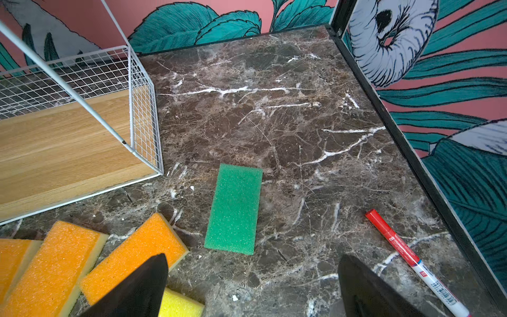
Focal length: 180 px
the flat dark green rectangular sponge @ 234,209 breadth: 7 centimeters
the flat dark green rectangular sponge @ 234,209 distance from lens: 26 centimeters
